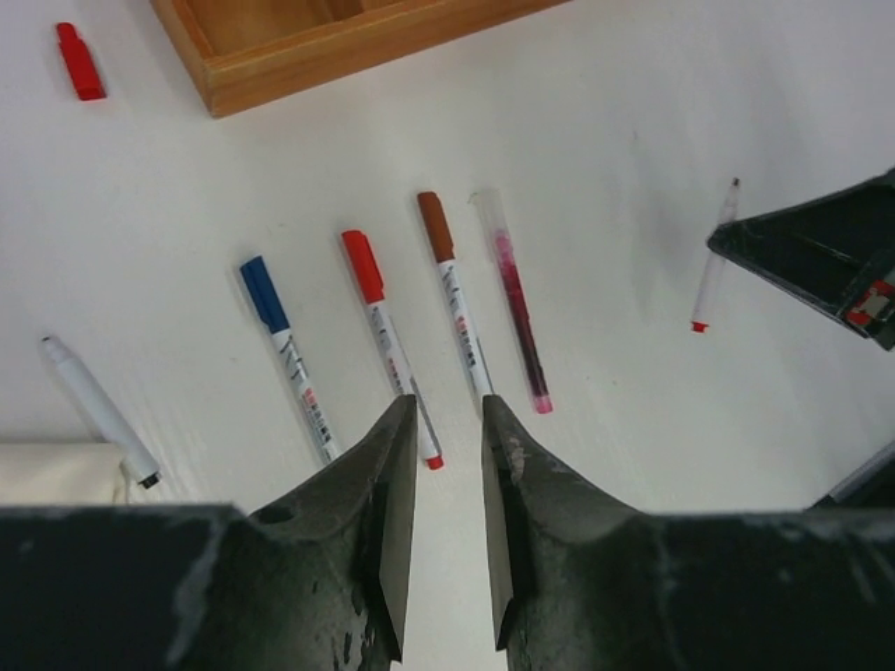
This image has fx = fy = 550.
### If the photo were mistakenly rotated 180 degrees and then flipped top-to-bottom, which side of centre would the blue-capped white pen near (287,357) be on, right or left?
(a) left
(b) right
(b)

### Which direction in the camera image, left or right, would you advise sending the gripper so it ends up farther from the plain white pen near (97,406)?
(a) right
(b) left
(a)

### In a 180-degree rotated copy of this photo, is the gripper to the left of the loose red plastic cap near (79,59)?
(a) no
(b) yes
(b)

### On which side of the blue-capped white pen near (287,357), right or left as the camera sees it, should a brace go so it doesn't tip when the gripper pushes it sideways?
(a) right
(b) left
(b)

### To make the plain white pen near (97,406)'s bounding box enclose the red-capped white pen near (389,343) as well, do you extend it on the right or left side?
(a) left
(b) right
(b)

